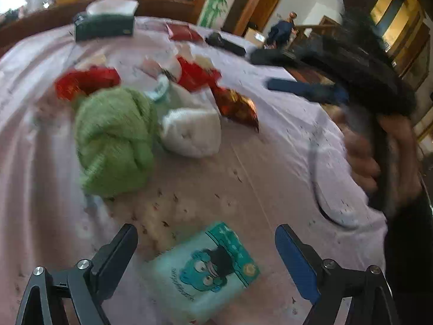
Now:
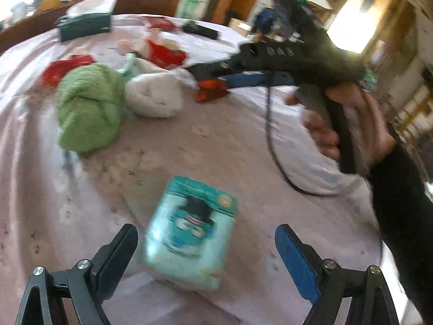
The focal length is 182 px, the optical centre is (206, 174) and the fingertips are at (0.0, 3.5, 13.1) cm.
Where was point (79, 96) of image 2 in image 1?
[107, 134]
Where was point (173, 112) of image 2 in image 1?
[211, 154]
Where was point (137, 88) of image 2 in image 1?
[177, 128]
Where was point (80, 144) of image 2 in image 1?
[107, 190]
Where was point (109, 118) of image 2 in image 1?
[142, 160]
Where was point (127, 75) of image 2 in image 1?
[160, 102]
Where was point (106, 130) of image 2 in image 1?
[137, 174]
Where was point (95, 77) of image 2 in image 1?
[127, 110]
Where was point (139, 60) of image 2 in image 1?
[174, 86]
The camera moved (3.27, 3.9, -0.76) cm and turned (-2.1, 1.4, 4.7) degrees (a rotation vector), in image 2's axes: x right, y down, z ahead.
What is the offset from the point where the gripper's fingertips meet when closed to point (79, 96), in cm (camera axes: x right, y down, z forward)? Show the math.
Same point in image 1: (107, 134)
Lens distortion: too large to triangulate
Depth ≈ 11.4 cm
Right of the camera ≈ -10.6 cm
Down from the camera ≈ -6.5 cm
Offset = (right, down, depth) - fingertips = (-10.6, -6.5, 11.4) - (0.0, 3.5, 13.1) = (-10.6, -10.0, -1.7) cm
Is that point where the fingertips would close? no
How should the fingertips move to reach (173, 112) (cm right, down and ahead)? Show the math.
Same point in image 1: (211, 154)
Lens distortion: too large to triangulate
Depth ≈ 18.7 cm
Right of the camera ≈ -3.6 cm
Down from the camera ≈ -6.7 cm
Offset = (right, down, depth) - fingertips = (-3.6, -6.7, 18.7) - (0.0, 3.5, 13.1) = (-3.6, -10.2, 5.6) cm
Is that point where the fingertips would close? no
